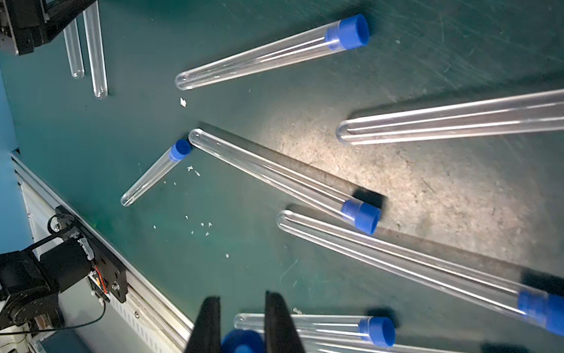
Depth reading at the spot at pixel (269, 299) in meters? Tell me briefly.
Somewhere near 0.089m.
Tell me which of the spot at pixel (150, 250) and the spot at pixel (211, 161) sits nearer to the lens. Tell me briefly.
Should be the spot at pixel (211, 161).
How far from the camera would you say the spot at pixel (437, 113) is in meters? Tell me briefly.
About 0.180m.
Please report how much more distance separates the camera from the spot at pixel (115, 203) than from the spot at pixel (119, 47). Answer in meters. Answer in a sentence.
That's about 0.127m.
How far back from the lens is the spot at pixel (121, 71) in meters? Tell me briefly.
Roughly 0.317m.
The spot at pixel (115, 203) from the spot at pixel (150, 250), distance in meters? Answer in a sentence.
They're about 0.078m apart.
